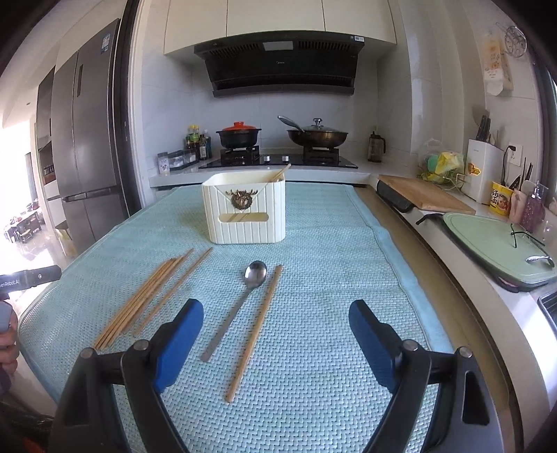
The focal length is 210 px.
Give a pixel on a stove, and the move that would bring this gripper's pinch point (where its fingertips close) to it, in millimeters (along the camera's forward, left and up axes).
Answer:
(278, 160), offset (838, -16, 418)

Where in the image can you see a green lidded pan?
[494, 244]

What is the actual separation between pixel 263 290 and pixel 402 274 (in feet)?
0.806

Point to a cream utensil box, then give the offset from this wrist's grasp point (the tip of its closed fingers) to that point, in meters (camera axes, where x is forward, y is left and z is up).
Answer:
[245, 210], offset (0.270, 0.057, 0.094)

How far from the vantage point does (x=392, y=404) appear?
4.3cm

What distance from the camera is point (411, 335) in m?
0.218

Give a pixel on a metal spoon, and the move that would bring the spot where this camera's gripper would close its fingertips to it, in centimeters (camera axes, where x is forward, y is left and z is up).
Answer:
(240,303), offset (16.3, 5.1, -5.1)

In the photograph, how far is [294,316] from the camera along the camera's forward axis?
0.269 meters

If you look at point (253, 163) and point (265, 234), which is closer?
point (265, 234)

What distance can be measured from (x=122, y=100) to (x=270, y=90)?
85.8 cm

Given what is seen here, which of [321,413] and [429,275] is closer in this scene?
[321,413]

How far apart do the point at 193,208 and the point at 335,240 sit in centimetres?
44.2

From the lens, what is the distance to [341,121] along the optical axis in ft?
3.890

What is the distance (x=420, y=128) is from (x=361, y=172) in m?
0.404

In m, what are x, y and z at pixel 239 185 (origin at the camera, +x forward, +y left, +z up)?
(0.376, 0.064, 0.100)

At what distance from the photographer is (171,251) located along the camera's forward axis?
1.369ft

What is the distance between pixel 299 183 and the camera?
2.727 feet

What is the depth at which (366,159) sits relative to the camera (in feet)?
4.132

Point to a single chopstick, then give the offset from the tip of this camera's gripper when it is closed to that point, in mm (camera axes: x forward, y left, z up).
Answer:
(255,330), offset (116, 25, -73)

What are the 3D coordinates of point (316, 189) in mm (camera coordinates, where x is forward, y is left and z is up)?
(767, -152, 190)

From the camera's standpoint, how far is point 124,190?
87.4 centimetres

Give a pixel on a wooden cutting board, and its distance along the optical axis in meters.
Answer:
[424,199], 0.447 meters

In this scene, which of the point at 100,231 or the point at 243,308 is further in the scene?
the point at 100,231
